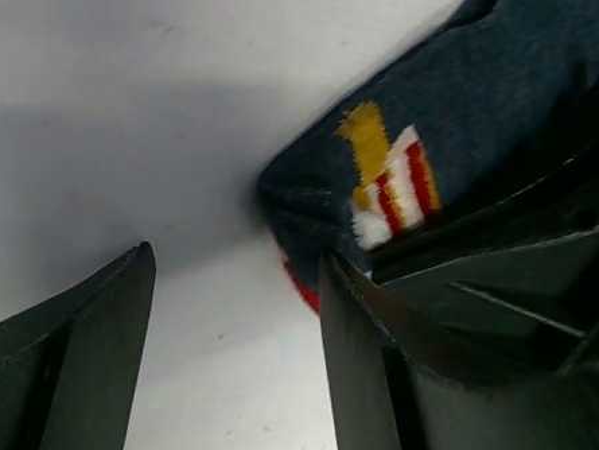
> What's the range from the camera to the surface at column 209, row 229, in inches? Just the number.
6.2
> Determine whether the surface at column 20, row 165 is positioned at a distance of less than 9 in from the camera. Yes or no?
yes
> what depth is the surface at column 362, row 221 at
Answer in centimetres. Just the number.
17.9
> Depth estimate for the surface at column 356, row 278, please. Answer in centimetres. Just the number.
12.0
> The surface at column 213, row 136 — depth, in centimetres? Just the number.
14.1
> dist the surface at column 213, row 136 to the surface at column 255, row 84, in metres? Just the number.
0.018
